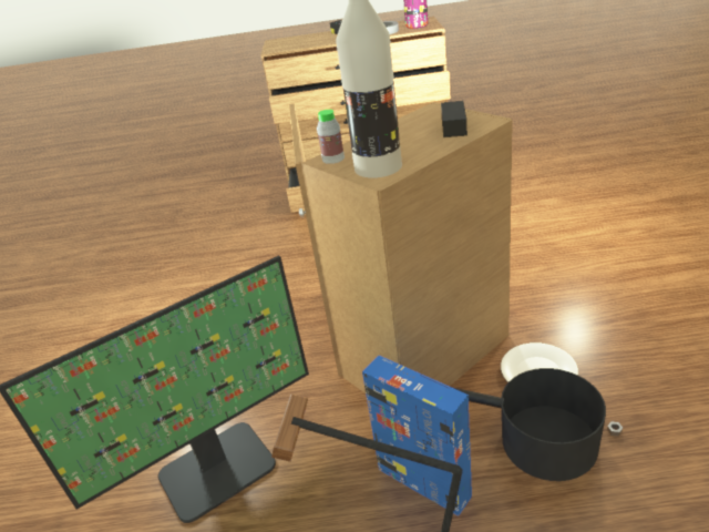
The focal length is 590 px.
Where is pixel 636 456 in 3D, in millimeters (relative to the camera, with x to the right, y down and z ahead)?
(565, 381, 1173)

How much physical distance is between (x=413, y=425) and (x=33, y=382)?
0.64 metres

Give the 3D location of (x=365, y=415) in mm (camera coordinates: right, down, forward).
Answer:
(25, 342, 1361)

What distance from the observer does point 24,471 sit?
1.36 m

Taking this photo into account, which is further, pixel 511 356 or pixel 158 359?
pixel 511 356

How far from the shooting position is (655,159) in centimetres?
221.7

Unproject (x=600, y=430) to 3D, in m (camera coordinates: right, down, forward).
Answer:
(0.469, 0.313, 1.115)

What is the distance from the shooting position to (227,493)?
1224 millimetres

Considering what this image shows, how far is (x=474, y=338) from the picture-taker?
1403 millimetres

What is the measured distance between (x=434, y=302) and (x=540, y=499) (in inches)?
16.93

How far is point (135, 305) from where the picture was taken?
186.3 cm

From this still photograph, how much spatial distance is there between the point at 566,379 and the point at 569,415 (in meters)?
0.09

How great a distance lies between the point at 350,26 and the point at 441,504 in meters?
0.88

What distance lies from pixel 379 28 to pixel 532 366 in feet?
2.85

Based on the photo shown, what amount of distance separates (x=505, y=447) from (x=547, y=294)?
56.2 centimetres

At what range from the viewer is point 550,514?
1096 millimetres

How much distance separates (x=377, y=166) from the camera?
104.5 cm

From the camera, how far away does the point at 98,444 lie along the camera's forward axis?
1.09 meters

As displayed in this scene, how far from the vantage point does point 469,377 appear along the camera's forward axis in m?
1.41
